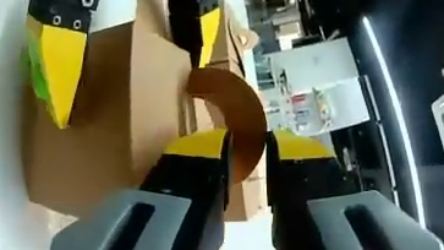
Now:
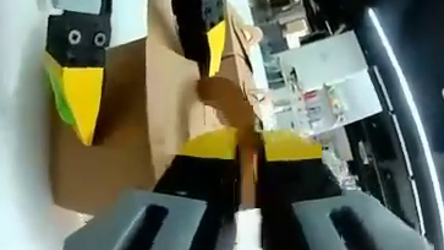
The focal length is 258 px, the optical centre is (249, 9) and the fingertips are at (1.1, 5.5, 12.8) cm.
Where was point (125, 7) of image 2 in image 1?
out of view
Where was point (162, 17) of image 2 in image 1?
[152, 1]
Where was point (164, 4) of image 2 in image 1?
out of view
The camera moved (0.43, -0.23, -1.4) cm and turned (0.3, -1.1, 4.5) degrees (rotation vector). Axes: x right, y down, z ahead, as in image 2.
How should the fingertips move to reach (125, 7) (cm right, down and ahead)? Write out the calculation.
Match in image 1: out of view, so can't triangulate
Estimated depth ≈ 24.9 cm
Right of the camera ≈ -13.0 cm
Down from the camera ≈ -0.1 cm
From the fingertips = (right, down, depth) - fingertips = (-13.0, -0.1, 24.9) - (1.1, 5.5, 12.8) = (-14.1, -5.6, 12.1) cm
If I closed now, would that point be between the fingertips? no
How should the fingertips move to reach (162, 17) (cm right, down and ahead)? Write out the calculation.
Match in image 1: (152, 1)
Lens distortion: small
Corrected for the turn = (152, 1) rotated by (-0.3, 1.1, -4.5) degrees = (157, 10)
Parallax in y = 10 - 17 = -7 px, too small to triangulate
Estimated depth ≈ 15.7 cm
Right of the camera ≈ -5.5 cm
Down from the camera ≈ 0.5 cm
From the fingertips = (right, down, depth) - fingertips = (-5.5, 0.5, 15.7) - (1.1, 5.5, 12.8) = (-6.6, -5.0, 2.9) cm
If I closed now, would that point be between the fingertips? no
